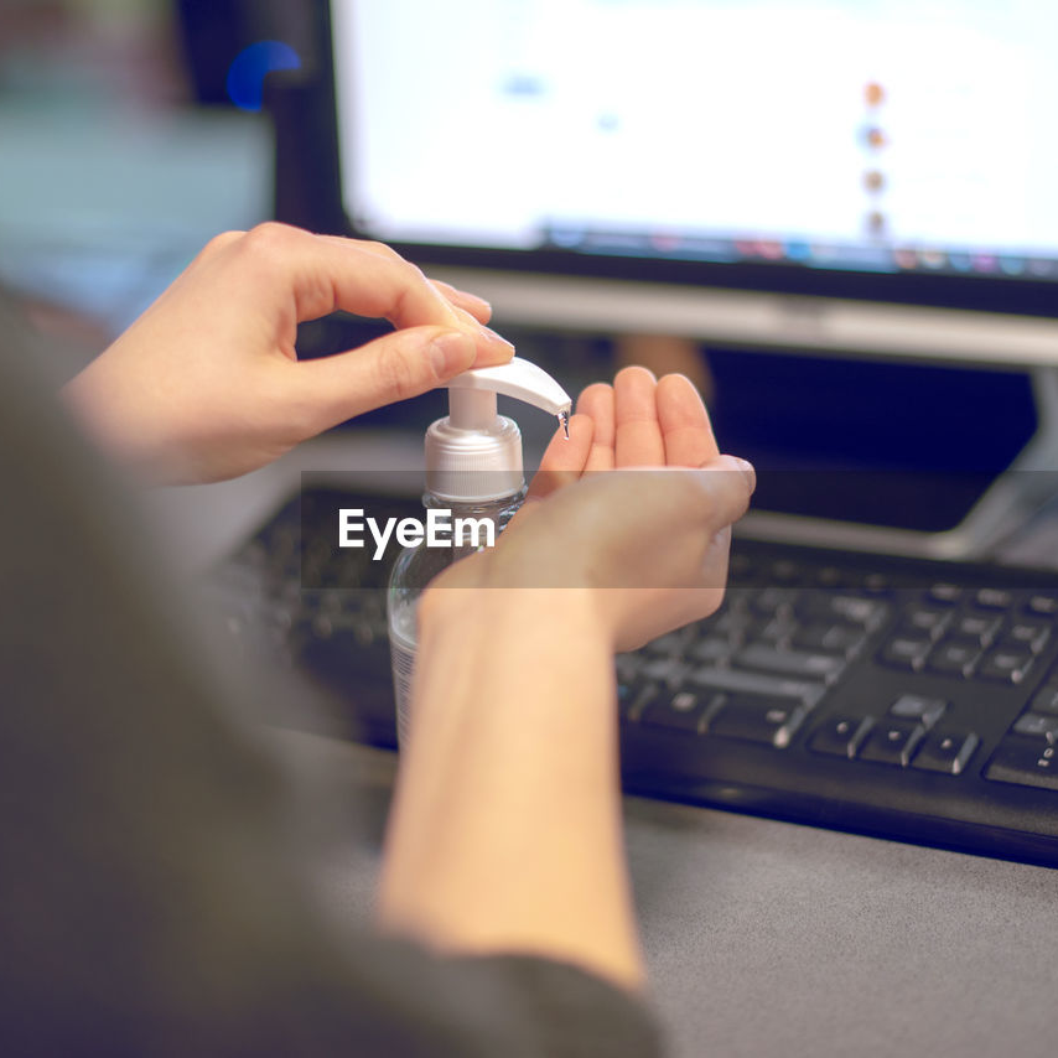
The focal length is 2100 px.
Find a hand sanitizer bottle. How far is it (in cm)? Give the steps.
Position in the image: (465, 496)
Opposite edges: (398, 740), (519, 359)
Apparent span = √((519 − 398)² + (740 − 359)²) = 400 px
True span ≈ 16.0 cm
Depth = focal length × true span ÷ apparent span = 2100 × 16.0 ÷ 400 = 84.0 cm
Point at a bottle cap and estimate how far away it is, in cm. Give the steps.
Position in the image: (487, 434)
Opposite edges: (441, 497), (534, 363)
Apparent span = √((534 − 441)² + (497 − 363)²) = 163 px
True span ≈ 6.5 cm
Depth = focal length × true span ÷ apparent span = 2100 × 6.5 ÷ 163 = 83.7 cm
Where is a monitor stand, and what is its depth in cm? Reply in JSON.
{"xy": [896, 449], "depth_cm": 120.6}
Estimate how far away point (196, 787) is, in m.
0.57
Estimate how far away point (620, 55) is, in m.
1.12
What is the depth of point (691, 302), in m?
1.16
